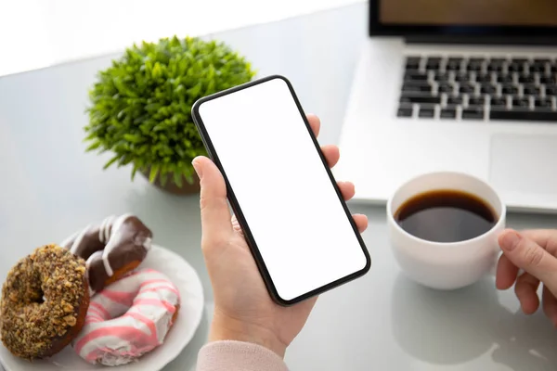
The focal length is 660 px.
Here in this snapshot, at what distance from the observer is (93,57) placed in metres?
1.08

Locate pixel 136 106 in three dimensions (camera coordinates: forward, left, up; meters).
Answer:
(0.74, 0.16, 0.09)

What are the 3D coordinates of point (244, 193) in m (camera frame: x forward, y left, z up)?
(0.60, 0.03, -0.01)

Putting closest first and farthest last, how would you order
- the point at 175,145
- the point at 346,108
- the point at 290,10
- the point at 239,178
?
the point at 239,178
the point at 175,145
the point at 346,108
the point at 290,10

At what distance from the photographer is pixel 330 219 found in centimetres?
62

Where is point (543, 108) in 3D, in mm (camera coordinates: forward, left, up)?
(872, -350, 102)

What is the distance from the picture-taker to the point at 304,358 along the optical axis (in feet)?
2.19

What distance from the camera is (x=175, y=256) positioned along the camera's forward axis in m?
0.72

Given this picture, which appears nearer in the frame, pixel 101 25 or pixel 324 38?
pixel 324 38

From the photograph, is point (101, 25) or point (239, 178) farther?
point (101, 25)

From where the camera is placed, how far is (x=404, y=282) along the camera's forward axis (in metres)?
0.73

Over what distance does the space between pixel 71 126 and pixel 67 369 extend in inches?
16.9

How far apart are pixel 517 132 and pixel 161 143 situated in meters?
0.46

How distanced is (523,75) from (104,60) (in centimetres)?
65

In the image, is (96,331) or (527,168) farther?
(527,168)

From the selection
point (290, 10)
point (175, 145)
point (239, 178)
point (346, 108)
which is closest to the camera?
point (239, 178)

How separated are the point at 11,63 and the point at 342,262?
0.89m

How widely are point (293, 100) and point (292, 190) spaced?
88mm

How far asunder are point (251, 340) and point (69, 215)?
1.17 ft

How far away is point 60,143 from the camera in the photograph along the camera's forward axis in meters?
0.94

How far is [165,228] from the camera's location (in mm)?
810

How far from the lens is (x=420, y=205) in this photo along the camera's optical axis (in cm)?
70

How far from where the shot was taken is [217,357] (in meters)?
0.56
